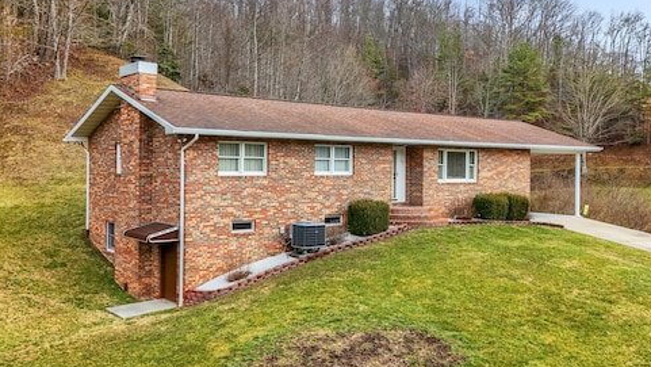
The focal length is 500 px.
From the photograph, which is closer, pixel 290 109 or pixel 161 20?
pixel 290 109

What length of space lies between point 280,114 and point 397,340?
8728 mm

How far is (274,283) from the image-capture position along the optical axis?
37.0ft

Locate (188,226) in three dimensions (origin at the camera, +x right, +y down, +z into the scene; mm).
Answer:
(-3167, 1004, 12020)

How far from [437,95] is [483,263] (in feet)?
113

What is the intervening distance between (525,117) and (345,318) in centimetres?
3423

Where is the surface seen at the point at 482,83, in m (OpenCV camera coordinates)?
(14.07, -8.96, 44.19)

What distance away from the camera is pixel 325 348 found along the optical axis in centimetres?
768

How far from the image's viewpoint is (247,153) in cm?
1295

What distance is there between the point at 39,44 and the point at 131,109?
24763 millimetres

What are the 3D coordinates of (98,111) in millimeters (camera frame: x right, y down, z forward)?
(-6569, -2089, 15031)

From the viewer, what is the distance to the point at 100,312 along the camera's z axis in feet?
39.1

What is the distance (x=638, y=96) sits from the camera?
3854 cm

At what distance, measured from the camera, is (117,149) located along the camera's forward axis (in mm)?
14697

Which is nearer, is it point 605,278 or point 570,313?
point 570,313

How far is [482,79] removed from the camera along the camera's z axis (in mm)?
45986

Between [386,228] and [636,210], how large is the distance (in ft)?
41.0

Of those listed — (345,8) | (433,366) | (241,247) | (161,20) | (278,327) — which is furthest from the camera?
(345,8)

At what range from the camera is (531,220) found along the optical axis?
18219mm

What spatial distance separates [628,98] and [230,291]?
38683mm

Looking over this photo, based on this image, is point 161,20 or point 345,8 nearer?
point 161,20

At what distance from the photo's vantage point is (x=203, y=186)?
12.2m

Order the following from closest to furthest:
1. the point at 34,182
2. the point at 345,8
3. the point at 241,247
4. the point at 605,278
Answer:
the point at 605,278 → the point at 241,247 → the point at 34,182 → the point at 345,8
